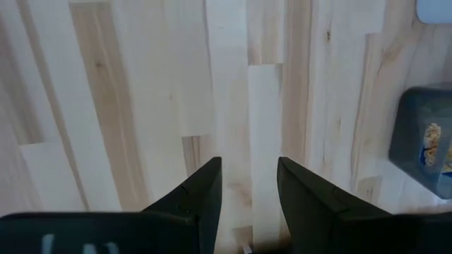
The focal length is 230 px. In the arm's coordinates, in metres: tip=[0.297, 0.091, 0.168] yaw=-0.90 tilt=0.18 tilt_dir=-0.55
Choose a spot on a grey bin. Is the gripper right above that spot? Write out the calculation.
Grey bin: at (427, 148)
Where the gripper would land: (212, 101)
Offset right in the image ~ 0.276 m
Offset up in the image ~ -0.064 m
Image right, in the arm's axes = (cos(yaw), sin(yaw)) = (cos(-0.90), sin(-0.90)) = (0.622, -0.783)
Image up, in the arm's axes = (-sin(yaw), cos(yaw)) = (0.783, 0.622)
Move = offset right * image right + offset up * image up = 0.276 * (0.622, -0.783) + (-0.064) * (0.783, 0.622) = (0.122, -0.256) m
New position = tip + move = (0.297, 0.091) + (0.122, -0.256) = (0.419, -0.165) m
Length of the move = sqrt(0.122**2 + (-0.256)**2) = 0.284 m
Lined up (within 0.02 m)? 0.284 >= 0.02, so no
